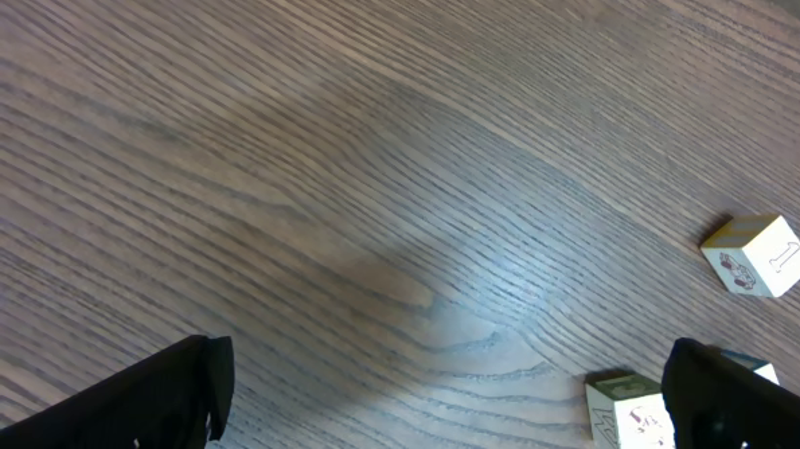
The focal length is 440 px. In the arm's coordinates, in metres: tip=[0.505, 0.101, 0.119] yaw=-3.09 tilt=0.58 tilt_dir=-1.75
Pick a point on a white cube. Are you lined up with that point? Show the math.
White cube: at (760, 260)
Spot straight below the gripper: (392, 302)
Error right in the picture ≈ 0.178 m
Error up in the picture ≈ 0.022 m
Picture right, in the arm's axes = (cos(yaw), sin(yaw)) = (cos(-3.09), sin(-3.09)) = (-0.999, -0.052)
Picture up, in the arm's axes = (-sin(yaw), cos(yaw)) = (0.052, -0.999)
Move = error right × picture right + error up × picture up = 0.178 × (-0.999, -0.052) + 0.022 × (0.052, -0.999) = (-0.177, -0.031) m
Target = tip + move = (0.505, 0.101) + (-0.177, -0.031) = (0.328, 0.070) m
Length of the move = √((-0.177)² + (-0.031)²) = 0.180 m
Lined up (within 0.02 m)? 0.180 ≥ 0.02, so no
